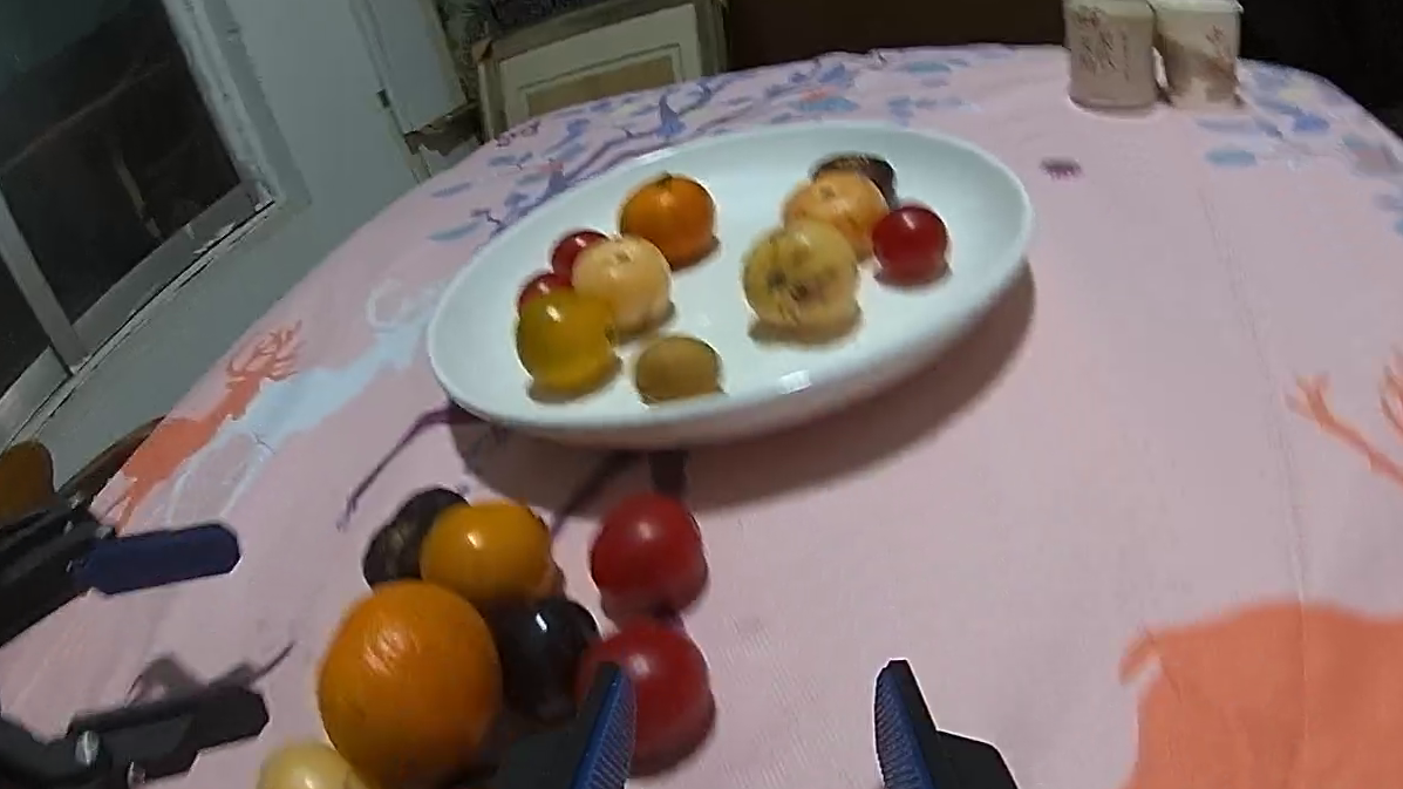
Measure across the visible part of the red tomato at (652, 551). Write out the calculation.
True size ≈ 3.0 cm
Opposite edges: (589, 559), (702, 546)
Size in pixels = √((702 − 589)² + (559 − 546)²) = 114 px
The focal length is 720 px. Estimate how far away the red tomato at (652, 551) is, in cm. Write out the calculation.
Depth = focal length × true size / size in pixels = 720 × 3.0 / 114 = 18.9 cm
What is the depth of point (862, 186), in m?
0.278
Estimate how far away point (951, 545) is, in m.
0.187
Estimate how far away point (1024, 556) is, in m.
0.178
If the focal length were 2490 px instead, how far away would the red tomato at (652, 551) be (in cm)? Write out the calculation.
Depth = focal length × true size / size in pixels = 2490 × 3.0 / 114 = 65.5 cm
